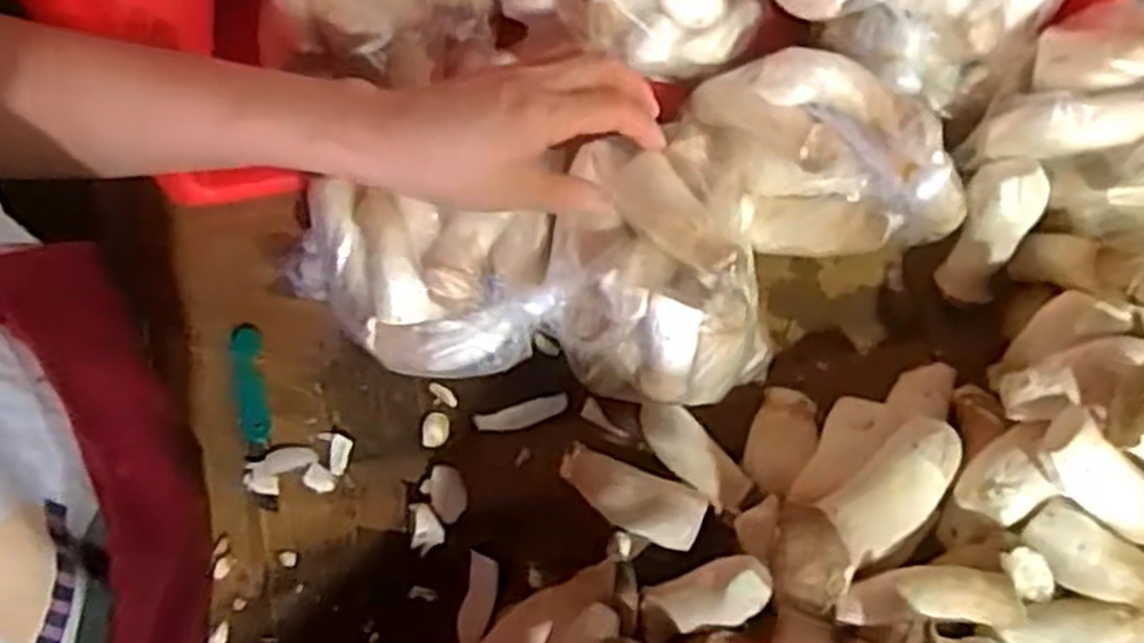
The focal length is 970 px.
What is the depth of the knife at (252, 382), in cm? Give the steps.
Edges: (241, 323), (256, 457)
Actual size across the line of sight: about 8.5 cm
Size in pixels = sqrt((256 - 241)^2 + (457 - 323)^2) = 135 px
Depth = focal length * actual size / size in pixels = 970 * 8.5 / 135 = 61.1 cm
